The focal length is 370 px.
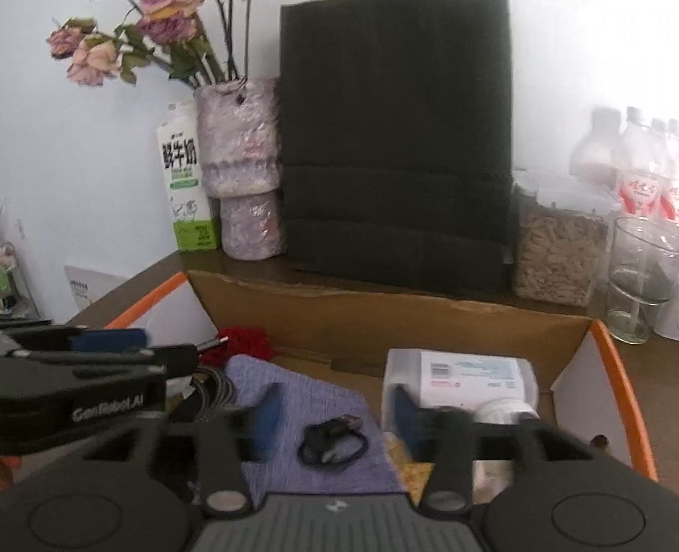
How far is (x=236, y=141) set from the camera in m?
0.416

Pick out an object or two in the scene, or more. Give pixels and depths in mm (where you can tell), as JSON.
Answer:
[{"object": "small coiled black cable", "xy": [331, 440]}, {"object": "white packet", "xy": [467, 377], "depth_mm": 178}, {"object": "purple cloth", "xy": [307, 392]}]

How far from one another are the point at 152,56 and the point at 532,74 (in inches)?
18.79

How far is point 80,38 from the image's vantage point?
36.5 centimetres

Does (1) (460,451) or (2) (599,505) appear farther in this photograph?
(1) (460,451)

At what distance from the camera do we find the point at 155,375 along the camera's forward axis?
128 millimetres

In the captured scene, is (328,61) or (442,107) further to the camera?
(328,61)

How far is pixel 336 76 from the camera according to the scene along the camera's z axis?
1.161 ft

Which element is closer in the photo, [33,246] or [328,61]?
[328,61]

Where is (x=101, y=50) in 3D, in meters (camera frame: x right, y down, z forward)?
(-0.291, -0.286, 0.328)

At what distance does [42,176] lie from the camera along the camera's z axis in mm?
862

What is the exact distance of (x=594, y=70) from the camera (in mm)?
314

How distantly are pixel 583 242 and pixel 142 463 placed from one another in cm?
38.7

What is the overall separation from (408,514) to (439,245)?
0.347 meters

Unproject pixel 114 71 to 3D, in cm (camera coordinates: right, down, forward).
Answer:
(-28.7, -26.9, 36.2)

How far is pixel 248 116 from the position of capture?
40.5 cm

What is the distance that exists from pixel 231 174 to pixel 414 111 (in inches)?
9.00

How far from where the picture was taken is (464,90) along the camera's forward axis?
30.2cm
